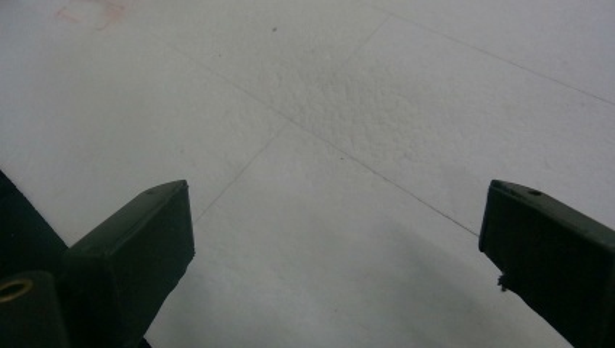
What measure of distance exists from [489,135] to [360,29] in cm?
9.3

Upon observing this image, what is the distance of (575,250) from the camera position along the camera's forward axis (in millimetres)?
64

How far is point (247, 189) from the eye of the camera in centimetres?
14.7

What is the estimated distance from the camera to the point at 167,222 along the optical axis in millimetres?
77

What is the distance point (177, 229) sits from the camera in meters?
0.08

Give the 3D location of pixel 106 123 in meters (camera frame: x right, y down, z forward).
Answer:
(-0.109, -0.027, 0.171)

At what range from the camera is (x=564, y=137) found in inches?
5.67

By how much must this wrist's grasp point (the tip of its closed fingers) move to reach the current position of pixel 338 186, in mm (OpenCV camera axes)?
(6, -1, 31)

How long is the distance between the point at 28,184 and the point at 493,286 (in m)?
0.22

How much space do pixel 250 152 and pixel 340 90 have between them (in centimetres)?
5.8

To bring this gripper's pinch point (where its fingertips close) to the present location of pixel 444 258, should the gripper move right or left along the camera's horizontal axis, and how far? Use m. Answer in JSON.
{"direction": "right", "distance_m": 0.046}

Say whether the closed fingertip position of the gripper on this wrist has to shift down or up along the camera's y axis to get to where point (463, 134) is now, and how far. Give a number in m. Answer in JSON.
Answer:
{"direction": "up", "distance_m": 0.025}

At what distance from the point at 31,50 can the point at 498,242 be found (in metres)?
0.28

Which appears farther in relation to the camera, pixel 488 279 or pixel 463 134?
pixel 463 134

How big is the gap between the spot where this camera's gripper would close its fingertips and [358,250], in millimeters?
34

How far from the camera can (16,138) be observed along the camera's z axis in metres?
0.17

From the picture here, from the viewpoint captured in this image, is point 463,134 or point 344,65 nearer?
point 463,134

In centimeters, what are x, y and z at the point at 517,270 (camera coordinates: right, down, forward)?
(5.3, 2.5, 7.9)

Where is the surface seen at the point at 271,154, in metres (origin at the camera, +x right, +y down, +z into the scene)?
(-0.017, -0.009, 0.154)

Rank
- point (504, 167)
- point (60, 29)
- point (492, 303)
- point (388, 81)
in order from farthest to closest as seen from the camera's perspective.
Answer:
point (60, 29), point (388, 81), point (504, 167), point (492, 303)

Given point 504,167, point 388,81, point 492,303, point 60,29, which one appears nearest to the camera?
point 492,303

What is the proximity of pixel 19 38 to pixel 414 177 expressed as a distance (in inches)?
10.39

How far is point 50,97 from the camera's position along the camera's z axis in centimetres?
18.3

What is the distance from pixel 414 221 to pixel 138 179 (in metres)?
0.13

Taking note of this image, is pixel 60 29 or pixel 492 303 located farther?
pixel 60 29

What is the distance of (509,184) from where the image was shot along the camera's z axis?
0.08 metres

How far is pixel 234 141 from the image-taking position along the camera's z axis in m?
0.16
